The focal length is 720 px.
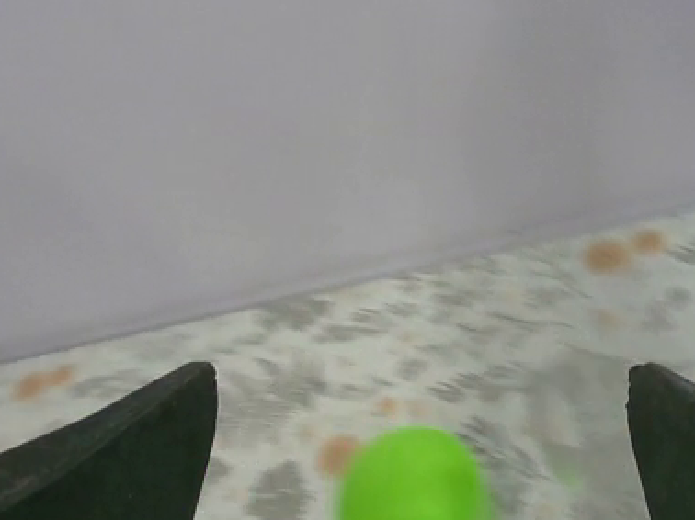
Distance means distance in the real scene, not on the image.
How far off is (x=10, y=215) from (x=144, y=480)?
0.63 m

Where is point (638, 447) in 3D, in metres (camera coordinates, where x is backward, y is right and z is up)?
(-0.136, 0.058, -0.037)

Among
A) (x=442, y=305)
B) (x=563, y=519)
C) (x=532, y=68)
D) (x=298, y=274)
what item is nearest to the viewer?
(x=563, y=519)

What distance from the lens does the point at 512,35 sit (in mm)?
518

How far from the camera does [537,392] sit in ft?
1.88

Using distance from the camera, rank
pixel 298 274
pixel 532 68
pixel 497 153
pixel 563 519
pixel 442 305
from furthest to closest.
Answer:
1. pixel 298 274
2. pixel 442 305
3. pixel 497 153
4. pixel 532 68
5. pixel 563 519

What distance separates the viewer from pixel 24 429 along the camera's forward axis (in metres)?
0.72

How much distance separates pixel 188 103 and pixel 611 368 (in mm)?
393

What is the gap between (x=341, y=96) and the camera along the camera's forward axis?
56.5 centimetres

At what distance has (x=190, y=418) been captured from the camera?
137 mm

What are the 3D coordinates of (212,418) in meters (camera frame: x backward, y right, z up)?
(-0.151, -0.028, -0.033)

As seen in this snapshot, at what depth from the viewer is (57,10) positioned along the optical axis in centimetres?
52.0

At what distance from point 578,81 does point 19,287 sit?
0.57 metres

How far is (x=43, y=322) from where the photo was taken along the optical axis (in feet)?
2.63

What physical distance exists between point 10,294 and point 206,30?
0.40 meters

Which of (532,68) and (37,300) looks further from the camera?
(37,300)

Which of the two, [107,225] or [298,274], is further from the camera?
[298,274]

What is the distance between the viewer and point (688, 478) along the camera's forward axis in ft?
0.36

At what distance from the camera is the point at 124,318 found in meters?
0.79

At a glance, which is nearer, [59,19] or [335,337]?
[59,19]

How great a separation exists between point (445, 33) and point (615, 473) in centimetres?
34.3

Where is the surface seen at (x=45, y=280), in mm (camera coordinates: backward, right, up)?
(-746, -298, -21)

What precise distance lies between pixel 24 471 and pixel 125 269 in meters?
0.66
